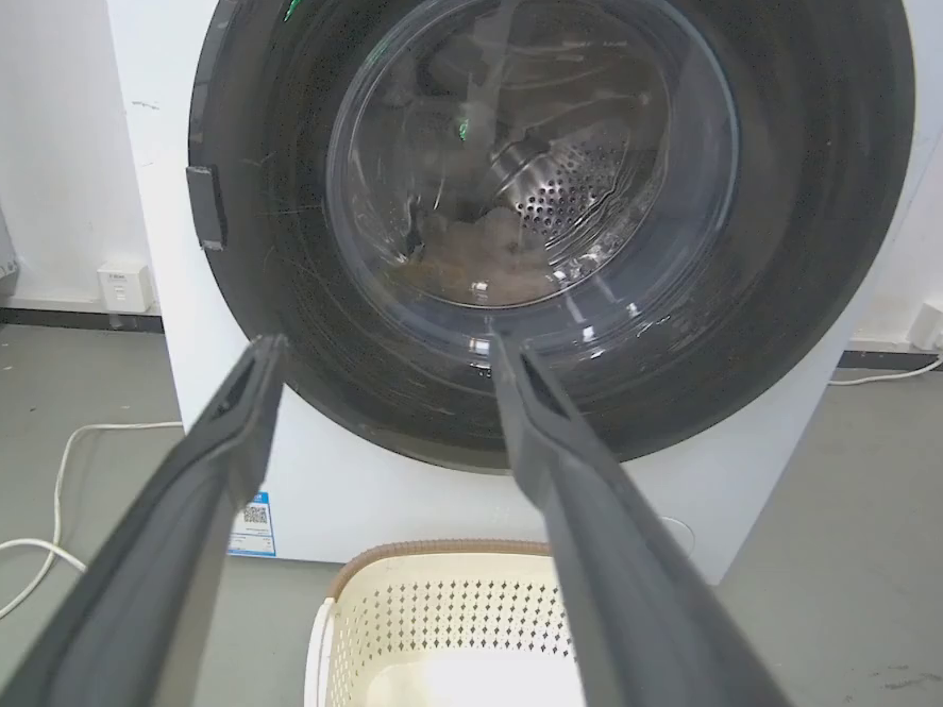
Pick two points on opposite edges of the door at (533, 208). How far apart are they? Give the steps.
Real span ≈ 49.0 cm
Endpoints: (192, 208), (894, 208)
Span in the image = 894 − 192 = 702 px
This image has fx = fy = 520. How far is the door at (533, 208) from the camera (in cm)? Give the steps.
Depth = focal length × real span / span in the image = 520 × 49.0 / 702 = 36.3 cm
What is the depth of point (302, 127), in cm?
38.5
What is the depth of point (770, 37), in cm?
32.1
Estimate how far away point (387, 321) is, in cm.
46.5
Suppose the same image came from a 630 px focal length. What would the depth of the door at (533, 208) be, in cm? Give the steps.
Depth = focal length × real span / span in the image = 630 × 49.0 / 702 = 44.0 cm
